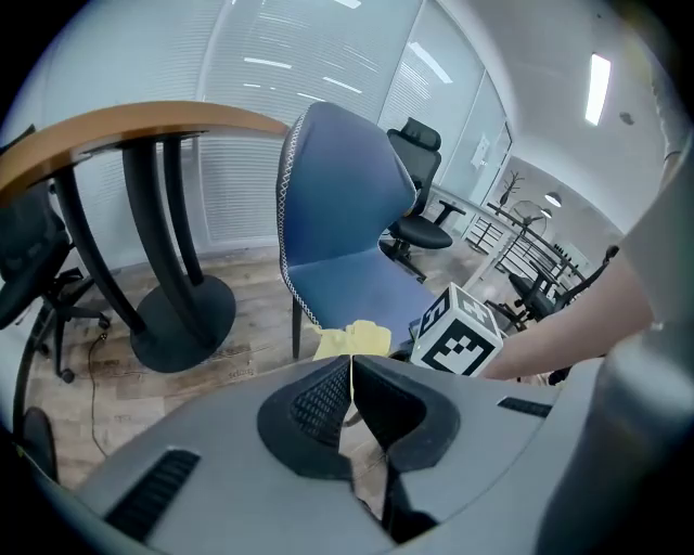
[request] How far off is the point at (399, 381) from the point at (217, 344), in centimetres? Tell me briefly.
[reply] ~77.3 centimeters
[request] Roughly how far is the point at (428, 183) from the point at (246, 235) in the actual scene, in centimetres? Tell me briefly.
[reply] roughly 143.1 centimeters
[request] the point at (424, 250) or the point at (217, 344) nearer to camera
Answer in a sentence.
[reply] It looks like the point at (217, 344) is nearer.
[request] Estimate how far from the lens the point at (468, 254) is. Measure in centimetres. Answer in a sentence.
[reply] That's 241.9 centimeters.
